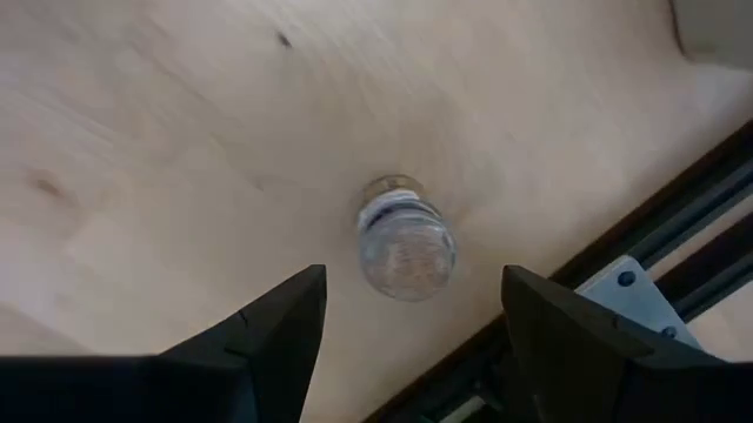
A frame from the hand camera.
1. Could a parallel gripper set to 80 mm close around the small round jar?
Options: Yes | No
Yes
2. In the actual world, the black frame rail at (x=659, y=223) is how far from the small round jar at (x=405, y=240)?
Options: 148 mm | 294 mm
148 mm
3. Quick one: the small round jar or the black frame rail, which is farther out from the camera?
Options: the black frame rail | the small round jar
the black frame rail
